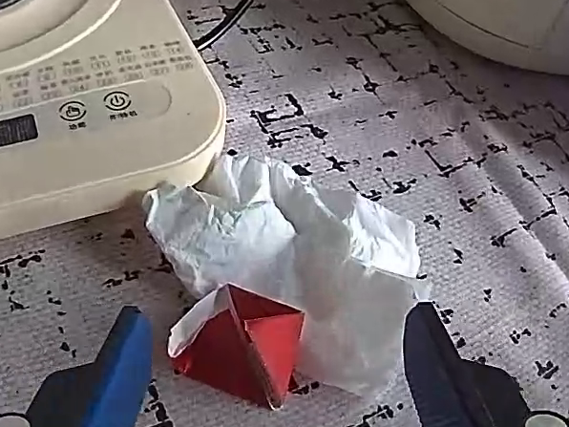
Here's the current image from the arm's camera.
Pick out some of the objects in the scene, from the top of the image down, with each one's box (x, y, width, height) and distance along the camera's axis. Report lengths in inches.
1. white crumpled tissue: [144, 155, 285, 240], 7.8 in
2. red folded paper: [171, 285, 133, 124], 6.6 in

